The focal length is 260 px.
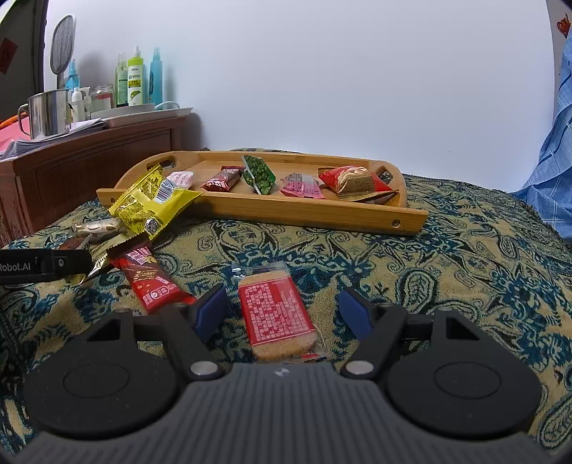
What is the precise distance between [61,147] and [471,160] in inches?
33.62

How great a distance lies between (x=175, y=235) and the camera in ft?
0.745

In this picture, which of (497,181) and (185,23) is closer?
(497,181)

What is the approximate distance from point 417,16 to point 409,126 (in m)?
0.292

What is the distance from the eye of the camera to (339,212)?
0.234 metres

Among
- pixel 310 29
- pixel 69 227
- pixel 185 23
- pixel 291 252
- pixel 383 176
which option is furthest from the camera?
pixel 185 23

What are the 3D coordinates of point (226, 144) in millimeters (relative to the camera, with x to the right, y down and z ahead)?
(-155, -229, 698)

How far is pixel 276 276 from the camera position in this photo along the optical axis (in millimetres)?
172

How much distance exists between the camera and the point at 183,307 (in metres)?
0.095

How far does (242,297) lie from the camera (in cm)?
15.7

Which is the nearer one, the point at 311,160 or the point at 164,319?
the point at 164,319

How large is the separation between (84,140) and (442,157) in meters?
0.757

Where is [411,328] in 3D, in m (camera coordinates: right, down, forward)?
(0.046, 0.036, 0.083)

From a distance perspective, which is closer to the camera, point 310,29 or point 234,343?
point 234,343

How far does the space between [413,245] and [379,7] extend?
23.27 inches

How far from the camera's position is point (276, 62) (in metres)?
0.570

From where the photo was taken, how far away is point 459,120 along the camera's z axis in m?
0.500

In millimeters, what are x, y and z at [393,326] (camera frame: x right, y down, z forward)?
(35, 32, 77)

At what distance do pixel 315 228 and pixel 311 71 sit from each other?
49.1 centimetres

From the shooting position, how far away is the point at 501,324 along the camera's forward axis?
0.418ft

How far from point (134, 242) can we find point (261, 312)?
11.5 centimetres

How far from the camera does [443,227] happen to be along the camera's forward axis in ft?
0.838

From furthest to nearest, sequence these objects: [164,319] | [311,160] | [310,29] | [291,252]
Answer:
[310,29] > [311,160] > [291,252] > [164,319]
